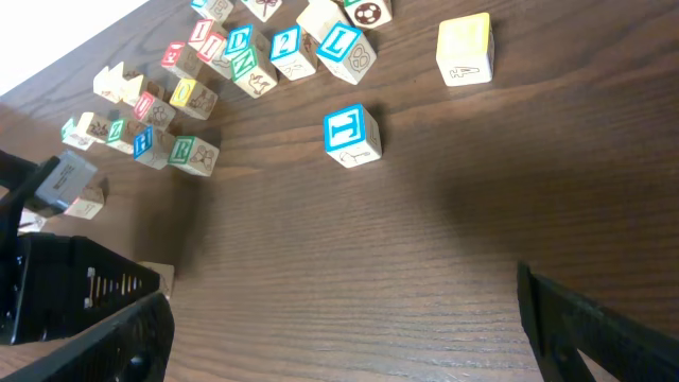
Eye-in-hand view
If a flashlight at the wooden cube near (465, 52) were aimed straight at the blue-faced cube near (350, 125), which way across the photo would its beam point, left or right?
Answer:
left
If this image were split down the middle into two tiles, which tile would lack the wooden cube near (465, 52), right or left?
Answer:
left
